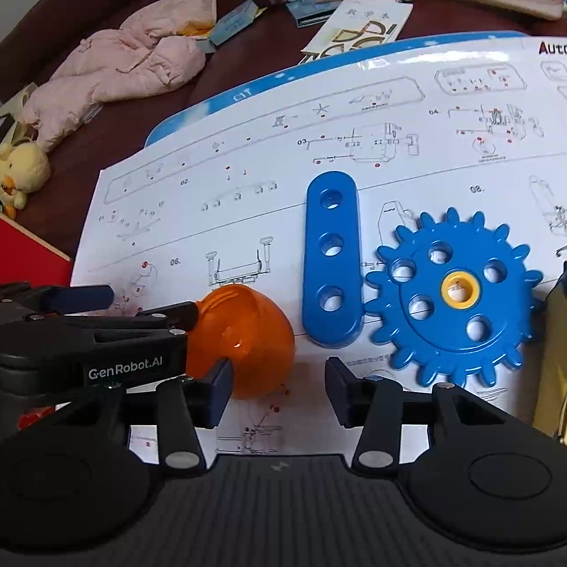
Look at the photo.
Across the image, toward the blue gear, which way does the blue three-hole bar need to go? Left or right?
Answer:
Right
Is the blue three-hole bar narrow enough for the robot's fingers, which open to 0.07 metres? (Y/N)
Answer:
Y
